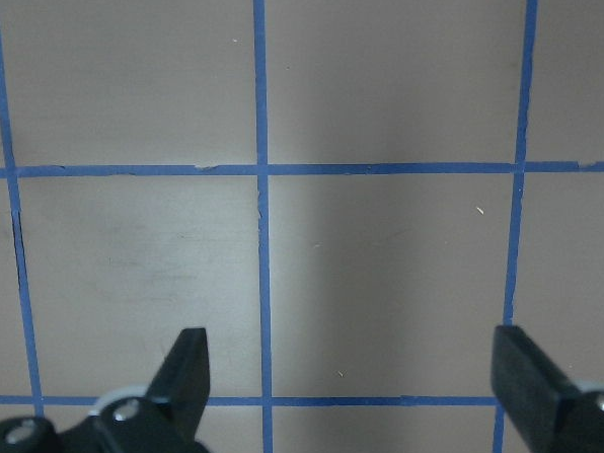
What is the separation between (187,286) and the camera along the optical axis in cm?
46.8

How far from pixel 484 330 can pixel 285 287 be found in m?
0.202

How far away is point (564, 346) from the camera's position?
0.464 meters

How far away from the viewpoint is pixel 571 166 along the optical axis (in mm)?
431

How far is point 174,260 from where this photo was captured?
1.522 ft

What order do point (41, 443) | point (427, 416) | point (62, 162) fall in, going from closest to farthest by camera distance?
point (41, 443) → point (62, 162) → point (427, 416)

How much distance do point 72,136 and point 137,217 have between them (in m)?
0.094

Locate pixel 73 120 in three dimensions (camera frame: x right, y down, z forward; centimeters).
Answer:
(-21.1, -9.8, 44.2)

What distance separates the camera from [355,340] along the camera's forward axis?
47.2 cm

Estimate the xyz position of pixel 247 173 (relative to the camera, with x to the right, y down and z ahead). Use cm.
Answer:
(-5.1, -4.9, 44.4)

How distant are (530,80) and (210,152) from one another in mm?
298

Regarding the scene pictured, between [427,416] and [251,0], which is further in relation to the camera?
[427,416]

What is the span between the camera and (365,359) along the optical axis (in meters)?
0.476

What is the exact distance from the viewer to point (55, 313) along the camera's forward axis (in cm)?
48.0

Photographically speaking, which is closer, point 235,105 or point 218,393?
point 235,105

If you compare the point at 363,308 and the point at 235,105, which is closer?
the point at 235,105

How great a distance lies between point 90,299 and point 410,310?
316 mm

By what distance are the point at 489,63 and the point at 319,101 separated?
6.12 inches

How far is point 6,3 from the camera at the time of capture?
42.5cm

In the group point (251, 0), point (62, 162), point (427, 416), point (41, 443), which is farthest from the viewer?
point (427, 416)

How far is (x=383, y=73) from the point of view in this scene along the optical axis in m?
0.422

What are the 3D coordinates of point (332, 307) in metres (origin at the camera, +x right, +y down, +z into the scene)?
(0.030, 0.080, 0.467)

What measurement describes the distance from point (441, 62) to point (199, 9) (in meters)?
0.220
